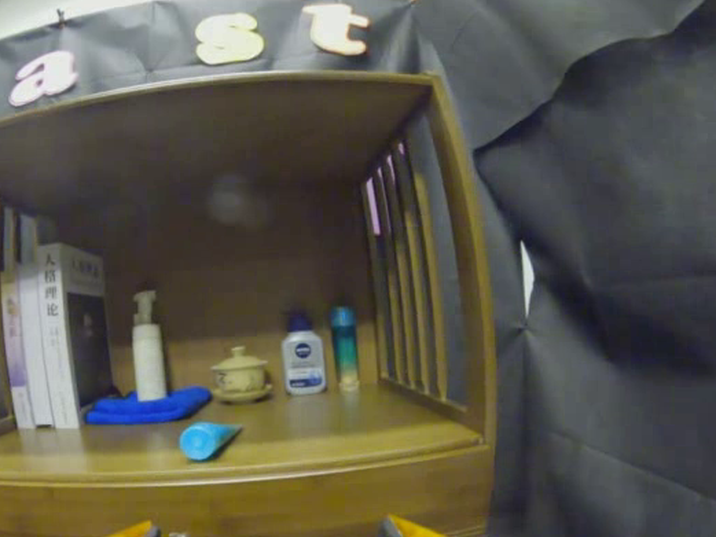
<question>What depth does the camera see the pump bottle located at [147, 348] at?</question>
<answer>approx. 565 mm</answer>
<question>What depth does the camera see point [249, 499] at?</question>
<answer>approx. 278 mm</answer>
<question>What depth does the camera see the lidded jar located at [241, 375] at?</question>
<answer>approx. 561 mm</answer>
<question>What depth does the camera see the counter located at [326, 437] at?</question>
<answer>approx. 382 mm</answer>
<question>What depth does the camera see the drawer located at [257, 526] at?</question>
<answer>approx. 273 mm</answer>
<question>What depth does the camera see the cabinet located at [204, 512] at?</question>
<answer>approx. 267 mm</answer>
